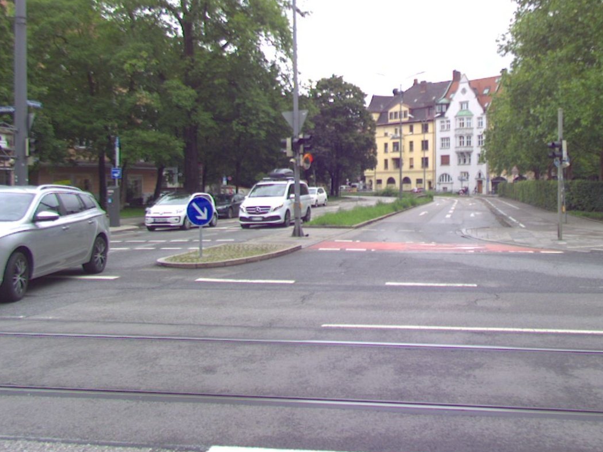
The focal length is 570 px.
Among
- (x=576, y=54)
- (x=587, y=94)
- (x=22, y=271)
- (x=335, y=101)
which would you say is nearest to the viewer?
(x=22, y=271)

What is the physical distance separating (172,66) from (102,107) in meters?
8.03

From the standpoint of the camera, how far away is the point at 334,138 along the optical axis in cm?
7528

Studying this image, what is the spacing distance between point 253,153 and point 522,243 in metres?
37.9

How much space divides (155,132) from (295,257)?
25316 millimetres

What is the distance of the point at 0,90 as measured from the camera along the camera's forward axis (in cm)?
2840

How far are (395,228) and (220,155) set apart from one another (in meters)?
30.9

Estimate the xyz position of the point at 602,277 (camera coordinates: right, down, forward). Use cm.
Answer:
(493, 84, 893)

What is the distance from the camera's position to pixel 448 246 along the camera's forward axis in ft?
47.4

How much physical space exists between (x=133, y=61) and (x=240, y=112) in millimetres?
9059

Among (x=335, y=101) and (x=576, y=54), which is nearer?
(x=576, y=54)

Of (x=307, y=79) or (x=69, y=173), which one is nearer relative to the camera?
(x=307, y=79)

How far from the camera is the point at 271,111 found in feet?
125

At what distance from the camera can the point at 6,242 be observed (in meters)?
8.26

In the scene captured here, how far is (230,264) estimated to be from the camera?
38.9 ft

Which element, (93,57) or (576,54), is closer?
(576,54)

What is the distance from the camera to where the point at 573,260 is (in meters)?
11.2

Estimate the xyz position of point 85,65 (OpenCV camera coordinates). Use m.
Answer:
(-13.28, -9.73, 37.45)

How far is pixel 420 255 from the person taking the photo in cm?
1258

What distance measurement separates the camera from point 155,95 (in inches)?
1373

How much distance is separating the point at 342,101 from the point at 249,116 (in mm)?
41153

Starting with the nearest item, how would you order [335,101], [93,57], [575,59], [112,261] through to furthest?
[112,261]
[575,59]
[93,57]
[335,101]

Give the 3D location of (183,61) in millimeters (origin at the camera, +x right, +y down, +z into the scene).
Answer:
(-8400, -11566, 42352)
